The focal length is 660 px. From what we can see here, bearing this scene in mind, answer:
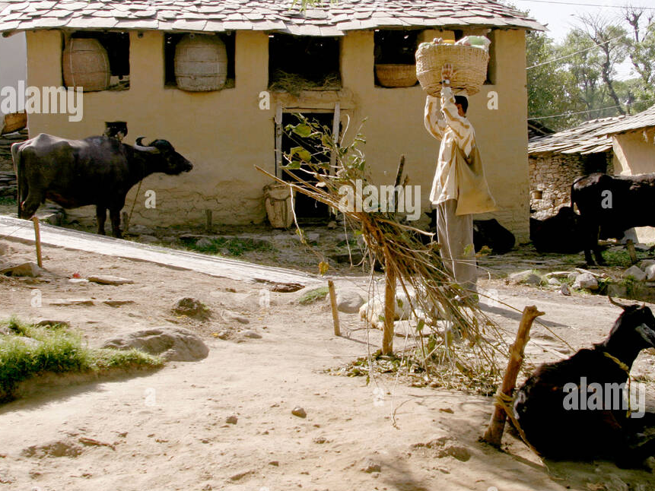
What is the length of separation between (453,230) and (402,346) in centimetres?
100

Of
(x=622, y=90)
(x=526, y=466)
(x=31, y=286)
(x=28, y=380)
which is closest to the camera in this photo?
(x=526, y=466)

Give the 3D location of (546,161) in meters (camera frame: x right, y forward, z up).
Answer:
(6.66, 19.72, 2.56)

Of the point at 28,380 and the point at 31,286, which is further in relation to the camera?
the point at 31,286

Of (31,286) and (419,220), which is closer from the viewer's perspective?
(31,286)

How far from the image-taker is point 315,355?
5.00 m

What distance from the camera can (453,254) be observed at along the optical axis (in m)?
5.14

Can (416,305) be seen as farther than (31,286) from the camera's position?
No

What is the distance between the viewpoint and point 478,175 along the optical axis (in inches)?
201

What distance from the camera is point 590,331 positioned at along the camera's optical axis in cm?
591

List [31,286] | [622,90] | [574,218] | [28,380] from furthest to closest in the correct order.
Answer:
[622,90] > [574,218] > [31,286] > [28,380]

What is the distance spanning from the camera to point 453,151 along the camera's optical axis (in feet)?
17.0

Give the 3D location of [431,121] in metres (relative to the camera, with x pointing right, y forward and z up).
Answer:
(0.85, 5.33, 1.00)

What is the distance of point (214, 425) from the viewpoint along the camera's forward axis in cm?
354

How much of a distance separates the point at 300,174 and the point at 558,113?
17.4 metres

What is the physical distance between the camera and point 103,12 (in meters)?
13.6

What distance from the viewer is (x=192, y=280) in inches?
296

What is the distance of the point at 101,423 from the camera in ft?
11.6

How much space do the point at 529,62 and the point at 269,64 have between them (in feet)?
53.9

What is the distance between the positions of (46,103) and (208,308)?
30.5 feet

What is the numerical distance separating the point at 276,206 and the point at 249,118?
1926mm

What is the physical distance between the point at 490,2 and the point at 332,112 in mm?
4750

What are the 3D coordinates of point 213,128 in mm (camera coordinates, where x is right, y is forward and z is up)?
(-2283, 13588, 2357)
